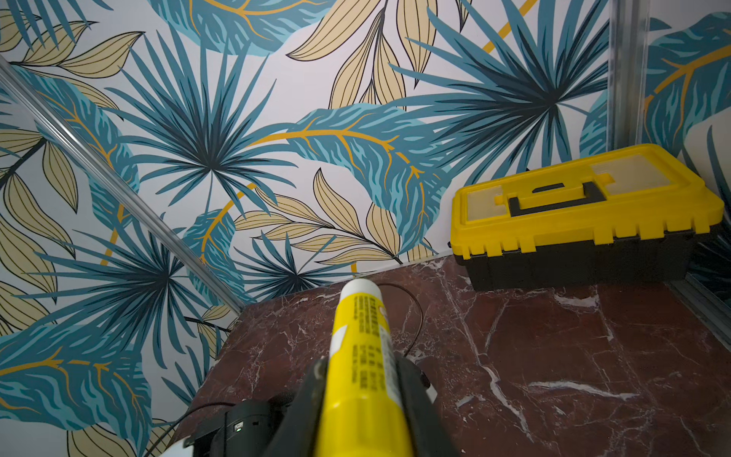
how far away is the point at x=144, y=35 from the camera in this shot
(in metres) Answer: 0.546 metres, roughly.
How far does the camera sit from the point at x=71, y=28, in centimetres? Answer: Somewhere near 55.2 centimetres.
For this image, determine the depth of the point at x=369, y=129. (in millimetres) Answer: Around 597 millimetres.
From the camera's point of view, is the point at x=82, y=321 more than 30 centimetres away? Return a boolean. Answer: True
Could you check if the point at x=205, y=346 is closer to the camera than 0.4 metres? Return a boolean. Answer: False
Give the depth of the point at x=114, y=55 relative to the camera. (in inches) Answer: The camera is 22.5 inches from the point at x=114, y=55.
